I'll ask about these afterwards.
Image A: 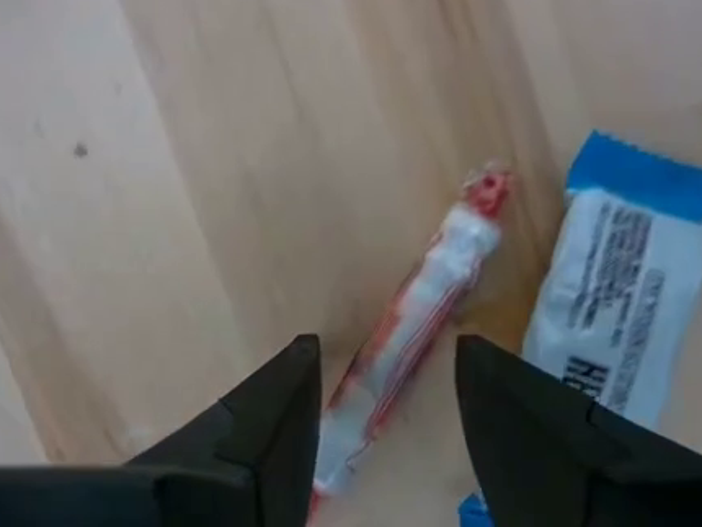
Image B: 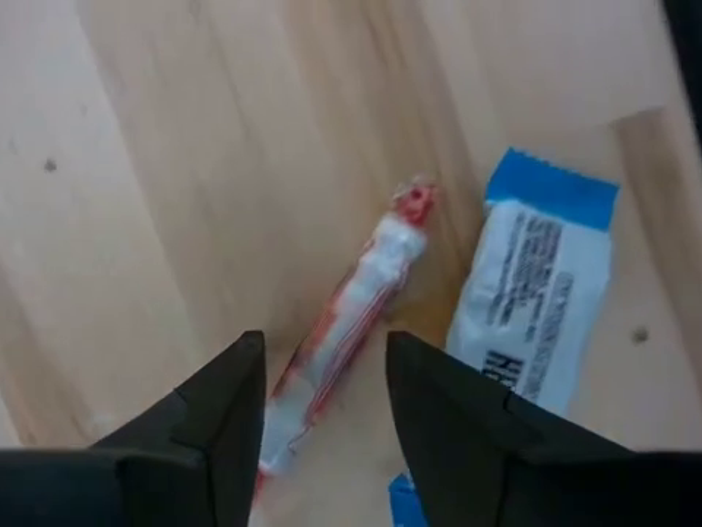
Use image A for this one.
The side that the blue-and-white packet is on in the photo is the right.
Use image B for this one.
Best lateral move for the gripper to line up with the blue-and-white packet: right.
